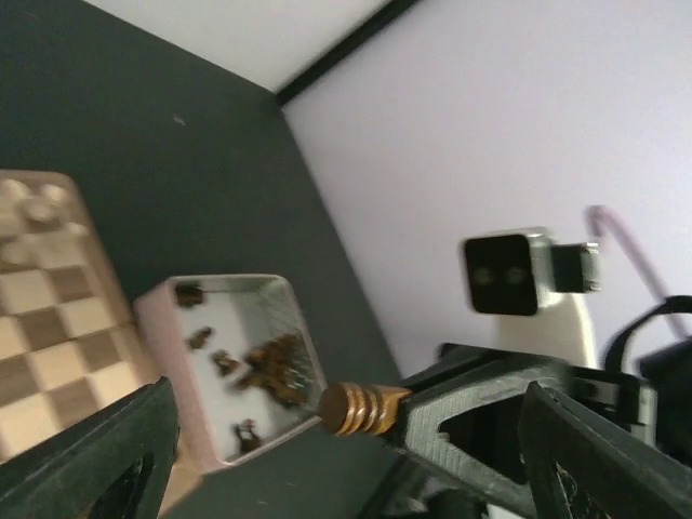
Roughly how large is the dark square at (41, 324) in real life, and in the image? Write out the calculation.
Actual size: about 2.7 cm
Opposite edges: (37, 310), (49, 346)
Size in the image = sqrt((49 - 37)^2 + (346 - 310)^2) = 38 px
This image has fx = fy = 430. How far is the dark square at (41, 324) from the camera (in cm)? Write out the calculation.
Depth = focal length * actual size / size in the image = 430 * 2.7 / 38 = 30.6 cm
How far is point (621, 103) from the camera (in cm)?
63.6
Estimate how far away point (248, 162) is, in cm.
66.0
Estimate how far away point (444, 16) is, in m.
0.752
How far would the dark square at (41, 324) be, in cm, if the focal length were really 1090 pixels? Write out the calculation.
Depth = focal length * actual size / size in the image = 1090 * 2.7 / 38 = 77.4 cm
